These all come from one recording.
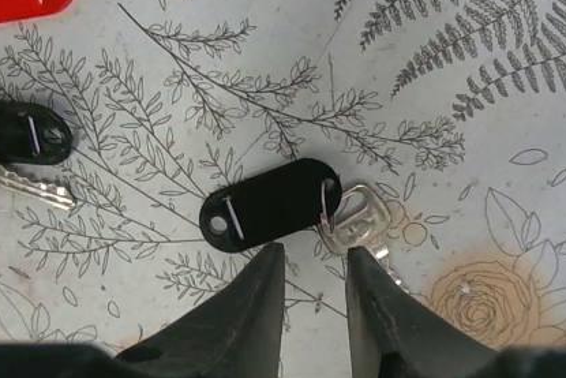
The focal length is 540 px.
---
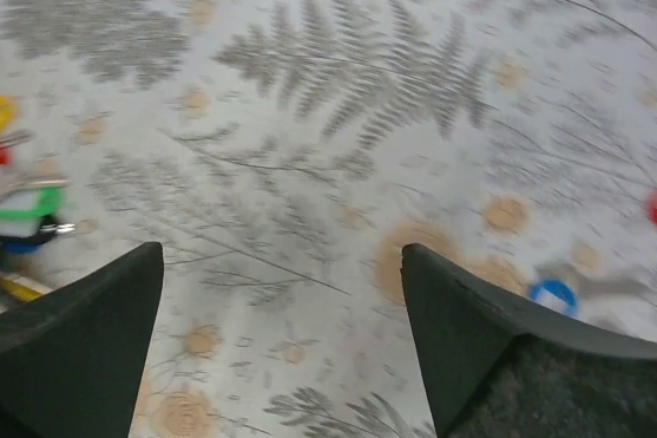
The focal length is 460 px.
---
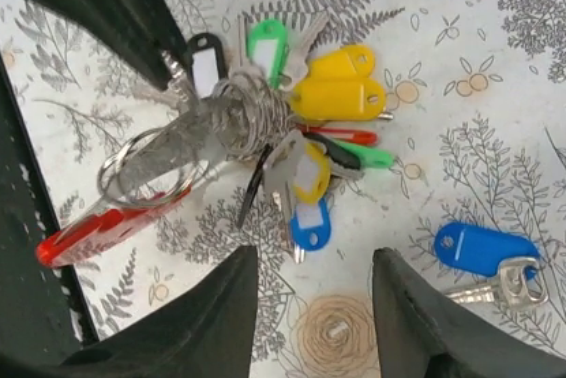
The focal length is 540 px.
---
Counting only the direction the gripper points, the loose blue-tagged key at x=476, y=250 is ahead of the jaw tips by 58 mm.
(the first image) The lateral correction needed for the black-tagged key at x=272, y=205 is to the left.
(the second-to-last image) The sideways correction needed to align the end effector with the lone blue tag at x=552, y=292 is 136 mm to the right.
